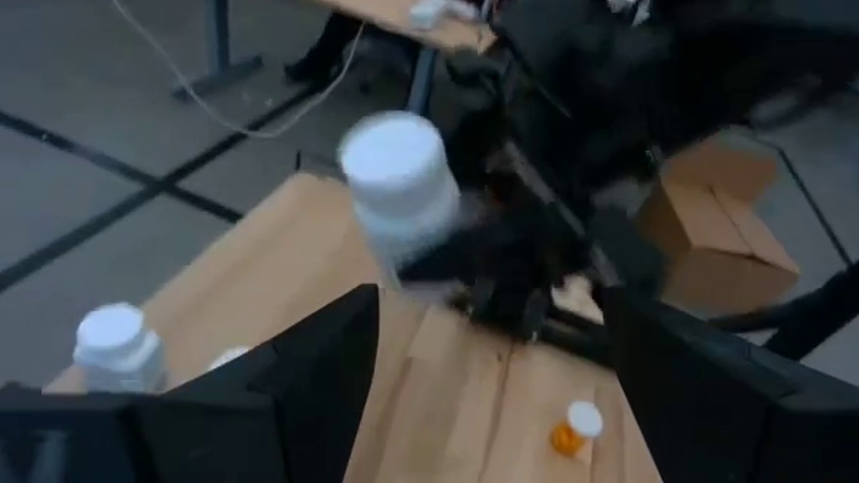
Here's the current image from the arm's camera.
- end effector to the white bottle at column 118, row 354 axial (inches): 7.2
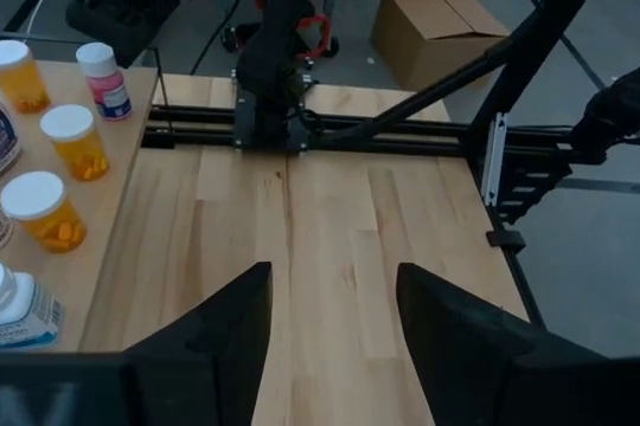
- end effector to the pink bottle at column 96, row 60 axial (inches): 12.9
